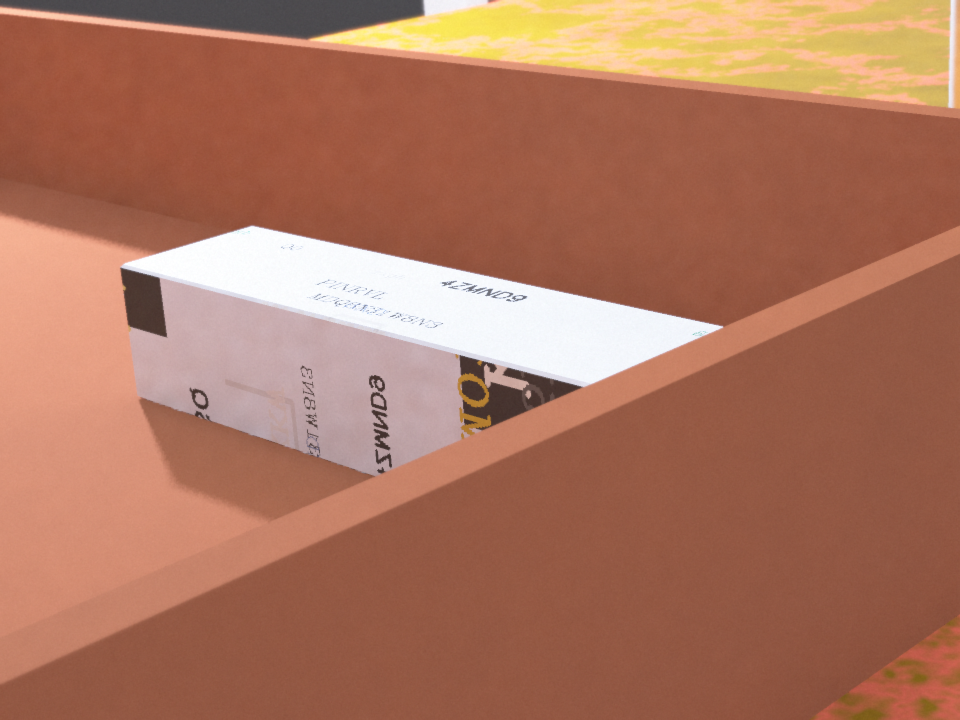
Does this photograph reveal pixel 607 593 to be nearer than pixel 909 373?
Yes

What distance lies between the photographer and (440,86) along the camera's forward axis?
0.560 meters

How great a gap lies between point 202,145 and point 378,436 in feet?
0.876

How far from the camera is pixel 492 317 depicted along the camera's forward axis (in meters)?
0.416

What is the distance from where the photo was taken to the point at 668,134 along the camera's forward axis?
0.499m

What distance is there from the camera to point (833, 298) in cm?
30.6

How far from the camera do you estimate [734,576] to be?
294 mm

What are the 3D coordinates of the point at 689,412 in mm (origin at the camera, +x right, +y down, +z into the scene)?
(32, 8, 276)

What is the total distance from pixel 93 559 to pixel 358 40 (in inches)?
28.82

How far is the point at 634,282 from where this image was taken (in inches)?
20.63

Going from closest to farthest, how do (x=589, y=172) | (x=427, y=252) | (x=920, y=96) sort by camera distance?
1. (x=589, y=172)
2. (x=427, y=252)
3. (x=920, y=96)

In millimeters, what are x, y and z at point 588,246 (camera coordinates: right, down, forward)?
(32, -34, 533)

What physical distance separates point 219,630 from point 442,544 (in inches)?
1.48

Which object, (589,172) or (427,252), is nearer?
(589,172)

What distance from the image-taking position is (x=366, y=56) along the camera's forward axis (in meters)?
0.580

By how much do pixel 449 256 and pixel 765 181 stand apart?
13.3 centimetres

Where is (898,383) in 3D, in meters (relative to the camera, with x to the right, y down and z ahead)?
(0.075, 0.004, 0.319)

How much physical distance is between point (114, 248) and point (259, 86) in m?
0.082

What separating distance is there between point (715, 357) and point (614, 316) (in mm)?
131

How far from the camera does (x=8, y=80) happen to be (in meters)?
0.745

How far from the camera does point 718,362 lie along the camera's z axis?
279 mm

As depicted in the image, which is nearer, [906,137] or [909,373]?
[909,373]

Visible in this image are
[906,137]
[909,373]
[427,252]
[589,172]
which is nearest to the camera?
[909,373]
